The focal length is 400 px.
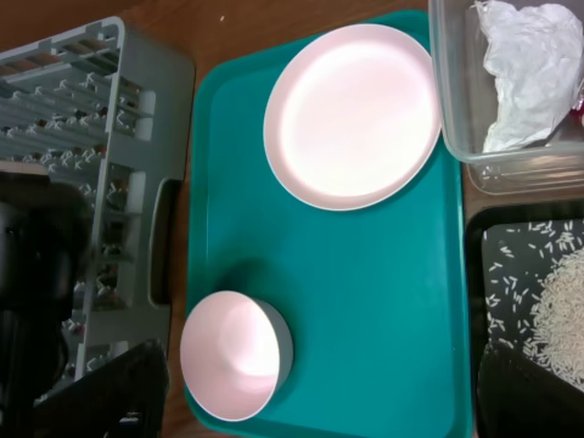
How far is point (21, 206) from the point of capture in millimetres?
215

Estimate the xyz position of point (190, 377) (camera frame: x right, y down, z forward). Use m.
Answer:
(-0.101, 0.159, 0.404)

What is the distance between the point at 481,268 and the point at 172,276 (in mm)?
354

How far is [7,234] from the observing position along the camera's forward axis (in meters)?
0.213

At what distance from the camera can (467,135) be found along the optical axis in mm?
283

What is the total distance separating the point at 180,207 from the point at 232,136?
4.40 inches

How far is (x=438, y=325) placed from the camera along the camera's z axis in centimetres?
33.2

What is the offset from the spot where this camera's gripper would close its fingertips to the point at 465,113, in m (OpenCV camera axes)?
(0.128, -0.116, 0.202)

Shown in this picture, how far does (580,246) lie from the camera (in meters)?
0.286

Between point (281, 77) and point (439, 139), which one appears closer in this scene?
point (439, 139)

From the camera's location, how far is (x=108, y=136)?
428 millimetres

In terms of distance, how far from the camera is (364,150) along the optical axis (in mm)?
383

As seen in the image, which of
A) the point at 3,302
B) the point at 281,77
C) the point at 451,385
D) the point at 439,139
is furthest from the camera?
the point at 281,77

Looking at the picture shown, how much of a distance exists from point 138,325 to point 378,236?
289mm

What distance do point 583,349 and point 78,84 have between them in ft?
2.161

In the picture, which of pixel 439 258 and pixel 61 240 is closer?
pixel 61 240

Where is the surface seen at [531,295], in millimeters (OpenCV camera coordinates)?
(190, 60, 299)

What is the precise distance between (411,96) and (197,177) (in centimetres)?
26.3

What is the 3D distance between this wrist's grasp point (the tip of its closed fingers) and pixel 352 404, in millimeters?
305

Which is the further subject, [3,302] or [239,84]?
[239,84]

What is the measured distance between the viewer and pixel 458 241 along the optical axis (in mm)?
327

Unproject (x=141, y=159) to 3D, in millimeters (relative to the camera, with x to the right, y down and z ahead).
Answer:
(-169, -67, 461)

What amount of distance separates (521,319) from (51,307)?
1.073ft

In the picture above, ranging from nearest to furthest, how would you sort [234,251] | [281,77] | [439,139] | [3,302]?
1. [3,302]
2. [439,139]
3. [281,77]
4. [234,251]

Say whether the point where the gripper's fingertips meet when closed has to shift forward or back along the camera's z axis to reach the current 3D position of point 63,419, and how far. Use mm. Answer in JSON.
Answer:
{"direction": "back", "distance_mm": 32}

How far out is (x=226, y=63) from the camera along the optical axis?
0.474 m

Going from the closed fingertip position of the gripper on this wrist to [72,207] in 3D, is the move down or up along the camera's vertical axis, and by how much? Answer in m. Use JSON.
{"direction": "up", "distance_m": 0.041}
